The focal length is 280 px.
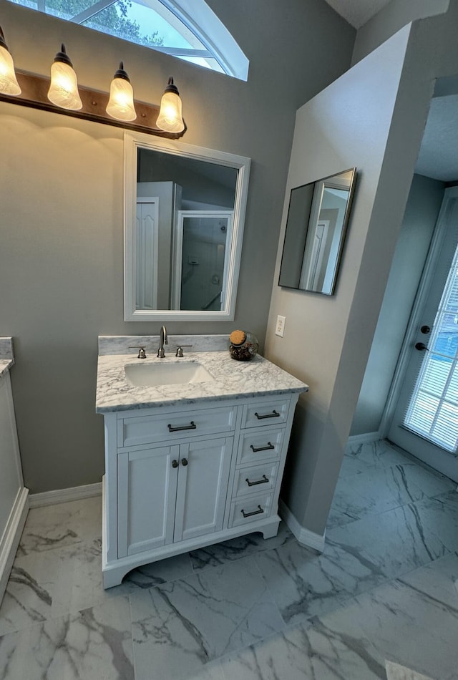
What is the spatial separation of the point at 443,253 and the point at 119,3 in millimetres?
2552

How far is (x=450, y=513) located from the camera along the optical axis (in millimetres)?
1884

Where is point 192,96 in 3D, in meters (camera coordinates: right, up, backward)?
(-0.18, 1.19, -1.37)

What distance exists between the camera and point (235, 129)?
148 centimetres

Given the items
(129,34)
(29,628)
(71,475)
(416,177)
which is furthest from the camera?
(416,177)

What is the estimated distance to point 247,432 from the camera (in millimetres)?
1324

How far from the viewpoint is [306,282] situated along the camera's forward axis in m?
1.46

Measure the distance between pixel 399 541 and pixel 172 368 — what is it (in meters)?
1.66

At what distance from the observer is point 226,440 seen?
50.5 inches

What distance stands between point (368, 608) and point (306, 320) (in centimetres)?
136

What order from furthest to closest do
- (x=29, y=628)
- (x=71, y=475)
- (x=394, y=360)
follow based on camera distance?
(x=394, y=360) > (x=71, y=475) > (x=29, y=628)

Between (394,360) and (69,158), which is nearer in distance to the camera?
(69,158)

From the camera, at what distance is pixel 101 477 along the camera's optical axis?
5.67ft

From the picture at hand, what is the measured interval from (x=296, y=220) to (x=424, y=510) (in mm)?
2070

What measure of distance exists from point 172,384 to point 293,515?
1.04 metres

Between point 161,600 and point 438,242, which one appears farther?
point 438,242

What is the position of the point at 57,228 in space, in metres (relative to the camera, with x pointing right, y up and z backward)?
(-0.80, 0.52, -1.31)

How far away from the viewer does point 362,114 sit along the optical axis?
116 cm

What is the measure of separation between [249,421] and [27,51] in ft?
5.89

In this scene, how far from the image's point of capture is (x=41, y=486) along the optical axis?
1.61m

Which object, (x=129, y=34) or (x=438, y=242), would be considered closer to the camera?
(x=129, y=34)

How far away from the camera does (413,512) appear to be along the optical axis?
186 cm

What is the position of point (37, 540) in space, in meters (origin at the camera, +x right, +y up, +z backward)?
(-0.98, -1.02, -1.44)
